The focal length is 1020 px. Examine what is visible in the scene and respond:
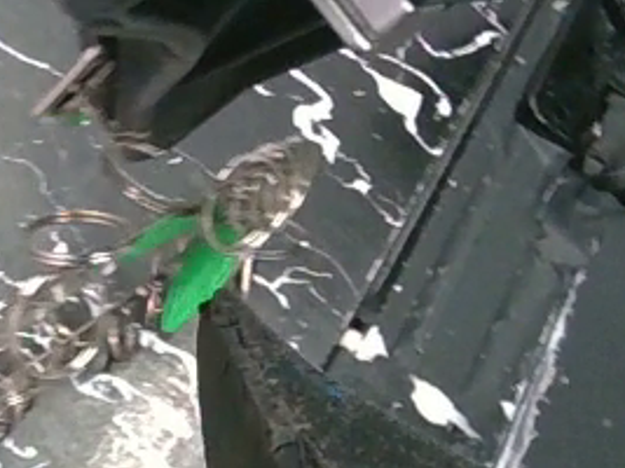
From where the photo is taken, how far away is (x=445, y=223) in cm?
40.5

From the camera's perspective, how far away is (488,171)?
42.3 cm

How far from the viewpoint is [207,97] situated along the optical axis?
191 millimetres

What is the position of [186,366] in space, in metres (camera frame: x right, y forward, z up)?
(-0.042, 0.334, -0.043)

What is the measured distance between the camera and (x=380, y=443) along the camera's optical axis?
0.09m

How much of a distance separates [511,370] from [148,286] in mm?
143

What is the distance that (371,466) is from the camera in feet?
0.28

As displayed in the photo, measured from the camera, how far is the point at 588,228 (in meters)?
0.44

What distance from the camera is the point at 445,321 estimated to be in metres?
0.39

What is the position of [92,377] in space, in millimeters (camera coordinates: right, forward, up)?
(-70, 318, -46)

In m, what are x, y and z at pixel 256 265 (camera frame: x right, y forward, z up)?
(-0.021, 0.359, -0.011)

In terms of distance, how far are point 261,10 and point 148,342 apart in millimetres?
190

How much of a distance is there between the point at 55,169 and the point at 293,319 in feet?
0.32

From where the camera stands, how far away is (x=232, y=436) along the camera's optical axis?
0.11 m

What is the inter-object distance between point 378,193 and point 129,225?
101 mm

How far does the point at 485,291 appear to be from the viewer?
404 millimetres

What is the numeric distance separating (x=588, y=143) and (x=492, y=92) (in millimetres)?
43
